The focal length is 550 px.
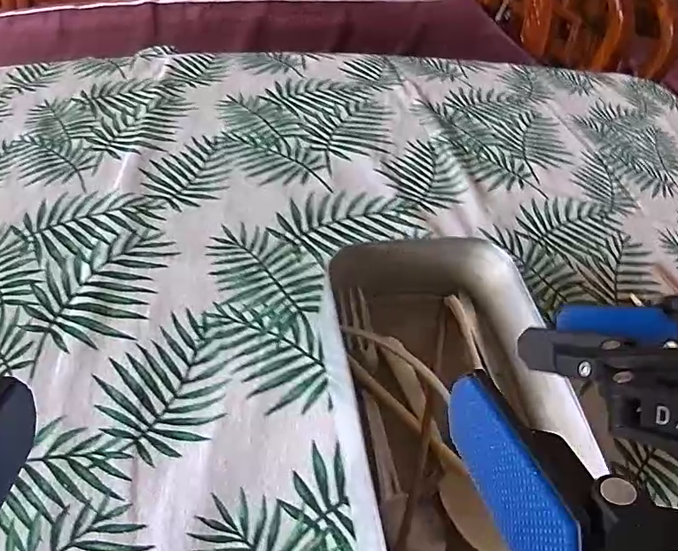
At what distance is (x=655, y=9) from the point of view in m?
0.79

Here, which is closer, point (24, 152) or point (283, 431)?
point (283, 431)

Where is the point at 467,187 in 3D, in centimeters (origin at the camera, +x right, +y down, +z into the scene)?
(11.6, -7.6, 47.4)

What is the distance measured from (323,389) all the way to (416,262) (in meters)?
0.10

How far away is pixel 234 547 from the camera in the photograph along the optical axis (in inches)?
9.68

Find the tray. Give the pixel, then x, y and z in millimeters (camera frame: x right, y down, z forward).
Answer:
(494, 274), at (102, 1, 349)

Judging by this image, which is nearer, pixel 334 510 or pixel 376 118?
pixel 334 510

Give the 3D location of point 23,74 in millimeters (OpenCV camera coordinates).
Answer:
(-380, -245, 551)

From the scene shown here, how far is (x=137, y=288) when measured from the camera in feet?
1.15

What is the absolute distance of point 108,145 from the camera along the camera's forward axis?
0.46m

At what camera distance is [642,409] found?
0.14 metres

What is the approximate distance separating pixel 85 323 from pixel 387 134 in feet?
1.10

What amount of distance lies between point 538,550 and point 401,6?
47.75 inches

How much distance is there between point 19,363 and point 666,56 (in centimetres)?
103.8

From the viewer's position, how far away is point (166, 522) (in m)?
0.25

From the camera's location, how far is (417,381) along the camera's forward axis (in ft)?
1.01

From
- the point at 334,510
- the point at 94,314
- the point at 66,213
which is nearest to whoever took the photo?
the point at 334,510

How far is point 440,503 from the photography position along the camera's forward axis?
0.835 feet
